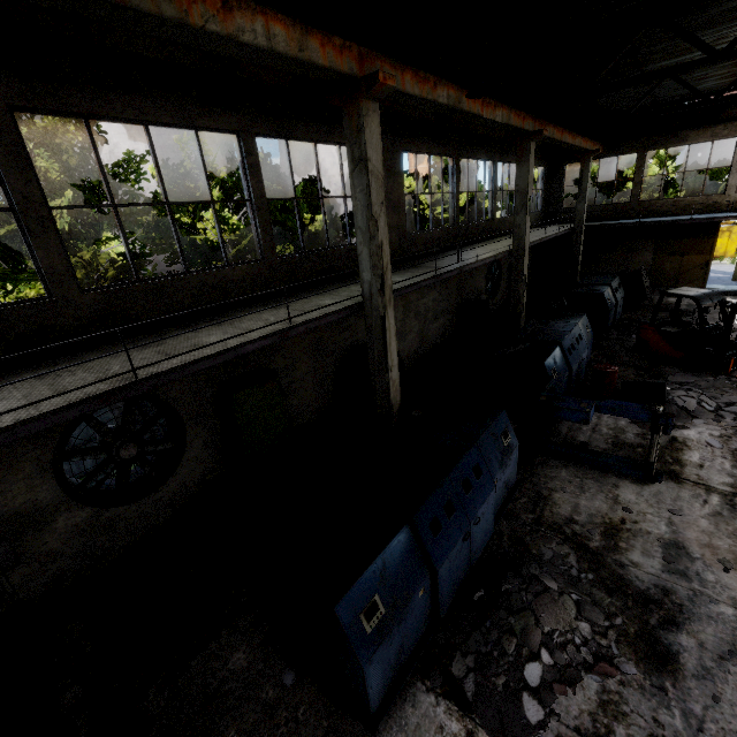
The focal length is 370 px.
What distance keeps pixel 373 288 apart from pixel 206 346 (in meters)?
3.49

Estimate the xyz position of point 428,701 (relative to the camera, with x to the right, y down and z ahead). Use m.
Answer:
(0.76, 4.17, 4.61)

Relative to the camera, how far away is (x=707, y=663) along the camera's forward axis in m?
4.69

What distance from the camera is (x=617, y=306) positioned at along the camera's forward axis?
1684 centimetres

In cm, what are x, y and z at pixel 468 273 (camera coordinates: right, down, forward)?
(465, -443, 1719)

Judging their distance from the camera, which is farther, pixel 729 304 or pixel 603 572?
pixel 729 304

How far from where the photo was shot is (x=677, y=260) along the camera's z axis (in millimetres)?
21578

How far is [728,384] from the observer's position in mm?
11062

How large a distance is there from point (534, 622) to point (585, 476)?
4.05 metres

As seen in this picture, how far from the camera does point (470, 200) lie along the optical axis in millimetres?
25047

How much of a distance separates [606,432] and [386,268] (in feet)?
23.2

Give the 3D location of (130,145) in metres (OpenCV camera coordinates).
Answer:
(-40.19, -37.66, 62.28)

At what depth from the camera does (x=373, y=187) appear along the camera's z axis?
6.78 m

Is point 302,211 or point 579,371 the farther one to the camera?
point 302,211

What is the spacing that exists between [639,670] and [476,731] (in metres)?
2.27

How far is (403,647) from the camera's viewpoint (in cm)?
486

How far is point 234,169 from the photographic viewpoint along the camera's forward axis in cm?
1819

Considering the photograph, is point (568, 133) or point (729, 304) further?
point (568, 133)

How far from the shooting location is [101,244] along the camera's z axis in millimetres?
12234

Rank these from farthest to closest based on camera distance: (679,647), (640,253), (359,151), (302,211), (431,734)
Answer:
(640,253) → (302,211) → (359,151) → (679,647) → (431,734)

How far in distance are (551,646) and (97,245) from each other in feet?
47.3

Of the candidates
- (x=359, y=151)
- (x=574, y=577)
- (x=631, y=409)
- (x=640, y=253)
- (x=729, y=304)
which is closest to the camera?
(x=574, y=577)

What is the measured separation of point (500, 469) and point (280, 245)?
54.0ft
